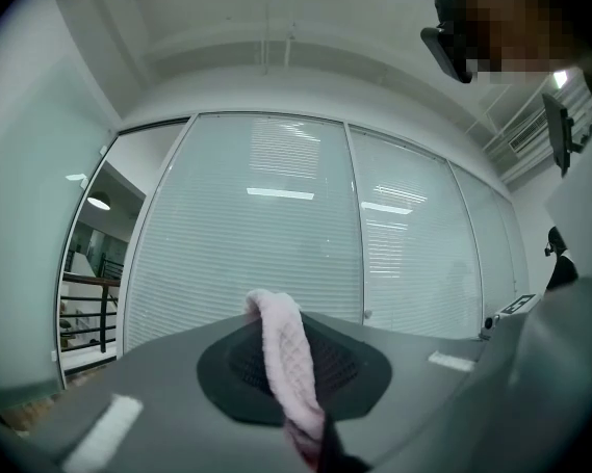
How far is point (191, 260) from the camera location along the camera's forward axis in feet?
2.021

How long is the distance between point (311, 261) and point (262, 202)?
0.369 m

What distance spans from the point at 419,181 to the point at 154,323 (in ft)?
5.985

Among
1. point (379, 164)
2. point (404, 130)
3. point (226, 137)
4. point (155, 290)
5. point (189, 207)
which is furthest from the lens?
point (404, 130)

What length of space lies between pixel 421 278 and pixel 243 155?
1.233m

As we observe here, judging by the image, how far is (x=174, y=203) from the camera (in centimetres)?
68.2

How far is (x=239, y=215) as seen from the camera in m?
0.710

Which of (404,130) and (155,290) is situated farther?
(404,130)

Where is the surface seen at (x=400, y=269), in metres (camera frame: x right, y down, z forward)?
(0.545, 0.174, 0.738)

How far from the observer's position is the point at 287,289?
2.101ft

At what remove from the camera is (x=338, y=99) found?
119.2 centimetres

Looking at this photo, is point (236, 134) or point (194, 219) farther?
point (236, 134)

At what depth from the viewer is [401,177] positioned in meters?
0.957

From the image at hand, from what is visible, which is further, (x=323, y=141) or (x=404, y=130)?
(x=404, y=130)

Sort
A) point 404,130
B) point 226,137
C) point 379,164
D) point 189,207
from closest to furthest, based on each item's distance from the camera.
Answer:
point 189,207 → point 226,137 → point 379,164 → point 404,130

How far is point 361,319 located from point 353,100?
1.846 m

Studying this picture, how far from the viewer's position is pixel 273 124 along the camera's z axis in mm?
948

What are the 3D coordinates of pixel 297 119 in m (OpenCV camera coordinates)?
(0.017, -0.870, 1.000)

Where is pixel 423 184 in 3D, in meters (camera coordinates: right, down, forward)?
(0.970, -0.387, 0.979)

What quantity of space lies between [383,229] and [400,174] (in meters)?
0.509

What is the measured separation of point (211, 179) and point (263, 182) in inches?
11.38

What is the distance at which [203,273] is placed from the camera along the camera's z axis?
23.92 inches

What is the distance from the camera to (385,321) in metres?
0.645
